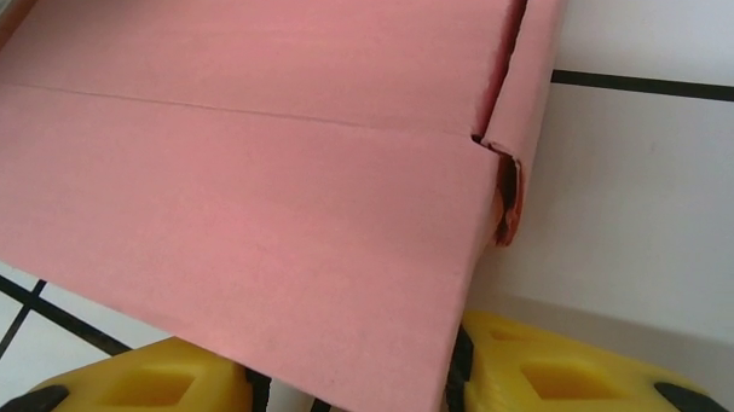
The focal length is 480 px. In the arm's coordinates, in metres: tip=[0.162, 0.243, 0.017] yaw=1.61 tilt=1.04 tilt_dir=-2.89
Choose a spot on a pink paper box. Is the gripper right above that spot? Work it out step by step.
Pink paper box: at (256, 140)
Where the gripper would land: (357, 337)
Offset right in the picture ≈ -0.007 m
Offset up in the picture ≈ 0.028 m
Picture right, in the arm's axes = (cos(yaw), sin(yaw)) = (cos(1.61), sin(1.61)) = (-0.039, 0.999)
Picture up, in the arm's axes = (-sin(yaw), cos(yaw)) = (-0.999, -0.039)
Move = offset right · picture right + offset up · picture up = -0.007 · (-0.039, 0.999) + 0.028 · (-0.999, -0.039) = (-0.028, -0.008) m
Target = tip + move = (0.162, 0.243) + (-0.028, -0.008) = (0.134, 0.235) m
Length of the move = √((-0.028)² + (-0.008)²) = 0.029 m
Lined up (within 0.02 m)? 0.029 ≥ 0.02, so no
